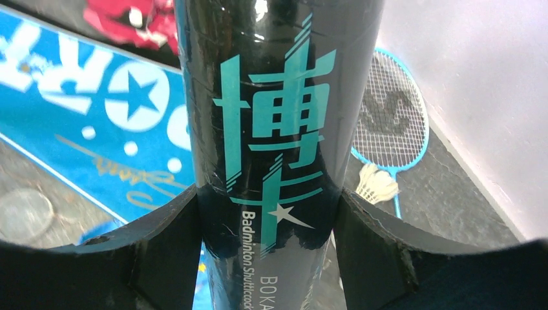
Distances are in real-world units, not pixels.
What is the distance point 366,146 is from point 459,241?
22.3cm

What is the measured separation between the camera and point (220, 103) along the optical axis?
0.269ft

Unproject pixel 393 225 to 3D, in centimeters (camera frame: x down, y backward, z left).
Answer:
(2.2, -8.7, -3.8)

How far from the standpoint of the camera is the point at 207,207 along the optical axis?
0.109 m

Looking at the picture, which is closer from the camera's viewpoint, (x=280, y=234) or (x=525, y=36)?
(x=280, y=234)

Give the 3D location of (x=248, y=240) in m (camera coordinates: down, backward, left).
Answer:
(0.032, -0.106, 0.009)

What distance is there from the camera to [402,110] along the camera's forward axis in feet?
1.681

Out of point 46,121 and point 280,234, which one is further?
point 46,121

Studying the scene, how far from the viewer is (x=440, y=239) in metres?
0.075

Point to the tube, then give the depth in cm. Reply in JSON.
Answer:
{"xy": [271, 129], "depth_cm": 8.4}

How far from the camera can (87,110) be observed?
1.313ft

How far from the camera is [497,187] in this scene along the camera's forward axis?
1.641 ft

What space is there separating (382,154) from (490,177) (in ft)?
0.701

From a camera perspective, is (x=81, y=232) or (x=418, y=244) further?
(x=81, y=232)

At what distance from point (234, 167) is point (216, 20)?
0.043m

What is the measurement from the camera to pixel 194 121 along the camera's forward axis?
0.308 feet

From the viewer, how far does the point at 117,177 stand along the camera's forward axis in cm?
37.6

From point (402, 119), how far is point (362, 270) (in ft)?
1.547
